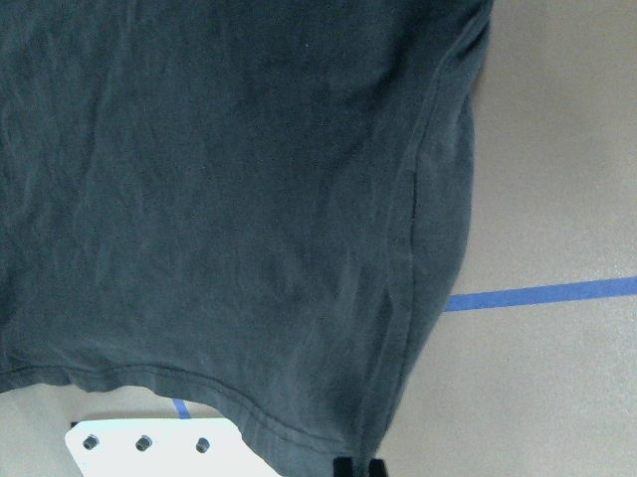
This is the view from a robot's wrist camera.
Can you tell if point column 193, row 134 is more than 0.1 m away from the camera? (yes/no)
Yes.

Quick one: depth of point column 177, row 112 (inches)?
10.7 in.

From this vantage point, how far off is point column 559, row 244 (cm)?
23.6 cm.

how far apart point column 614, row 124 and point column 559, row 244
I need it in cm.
6.3 cm.

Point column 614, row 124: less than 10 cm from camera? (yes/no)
No.

